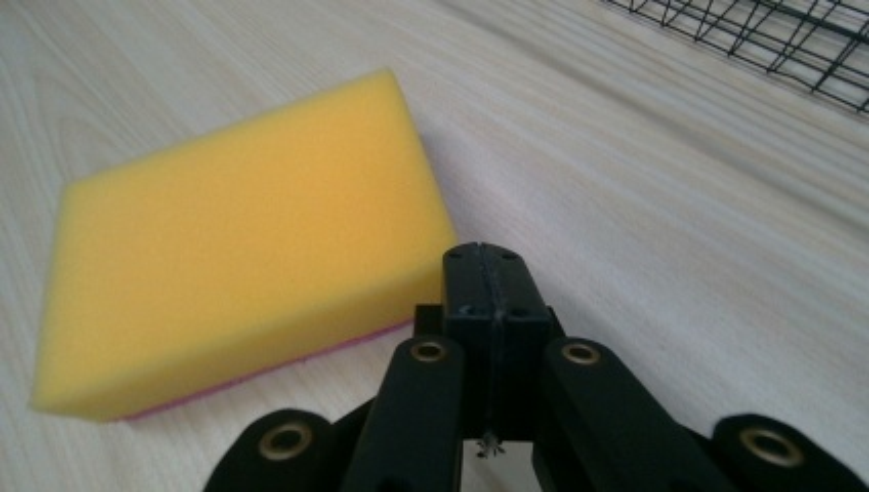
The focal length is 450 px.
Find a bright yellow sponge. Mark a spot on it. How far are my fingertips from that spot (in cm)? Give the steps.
Where the fingertips would meet: at (469, 271), depth ~ 11.2 cm
Bright yellow sponge: at (251, 244), depth ~ 11.7 cm
Ahead = object depth - fingertip depth = 11.7 - 11.2 = 0.5 cm
Right of the fingertips ~ -5.7 cm
Down from the fingertips ~ -0.7 cm
Distance = sqrt(ahead**2 + right**2 + down**2) = sqrt(0.5**2 + (-5.7)**2 + (-0.7)**2) = 5.8 cm
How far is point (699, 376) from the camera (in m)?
0.111
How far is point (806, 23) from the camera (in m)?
0.153
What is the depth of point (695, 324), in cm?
11.6
